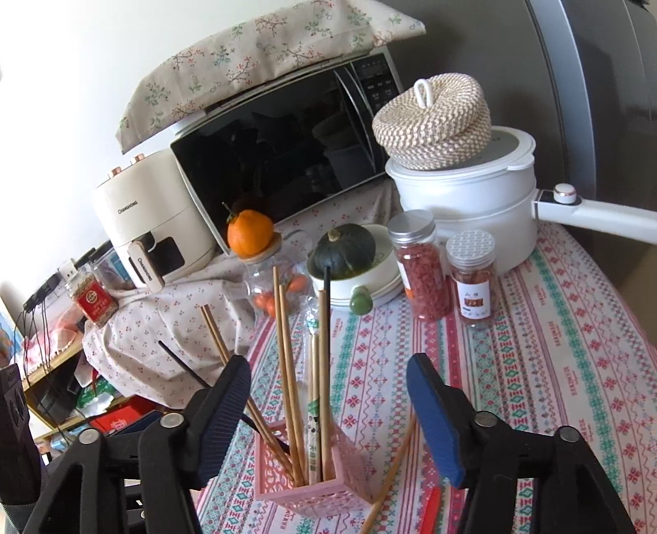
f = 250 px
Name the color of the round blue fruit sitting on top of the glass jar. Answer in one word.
Orange
What's the camera's distance to the spot at (464, 205)? Reply in plain English.
The spot at (464, 205) sits 34.6 cm from the camera.
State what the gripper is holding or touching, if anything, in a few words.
Nothing, the jaws are open
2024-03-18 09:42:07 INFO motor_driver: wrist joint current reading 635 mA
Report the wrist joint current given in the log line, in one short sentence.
The wrist joint current reading was 635 mA.
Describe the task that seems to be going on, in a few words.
Putting chopsticks into a basket
is the spot at (393, 468) closer than 64 cm to the camera
Answer yes or no.
Yes.
Given the spot at (107, 143) and the spot at (97, 419), return the one farther from the camera. Reply in plain English.
Comparing how far the spot at (107, 143) and the spot at (97, 419) are from the camera, the farther is the spot at (97, 419).
